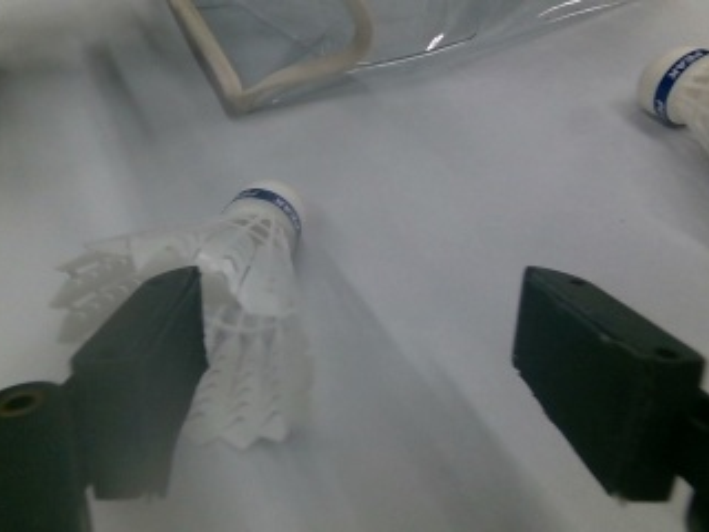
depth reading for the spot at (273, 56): 0.242 m
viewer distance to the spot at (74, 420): 0.060 m
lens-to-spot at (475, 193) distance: 0.181 m
